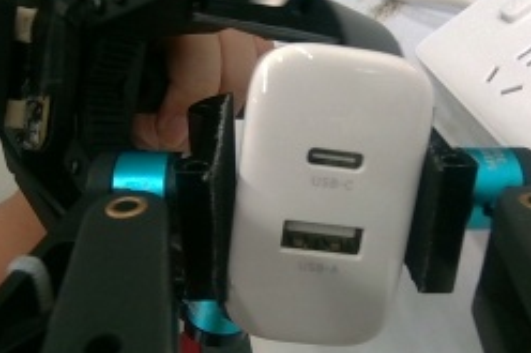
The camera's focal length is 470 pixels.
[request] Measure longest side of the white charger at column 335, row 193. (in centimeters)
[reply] Looks like 5.7 centimeters.
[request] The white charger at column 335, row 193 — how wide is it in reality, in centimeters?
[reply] About 3.3 centimeters across.
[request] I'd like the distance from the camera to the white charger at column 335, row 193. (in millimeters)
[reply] It's about 86 millimeters away.
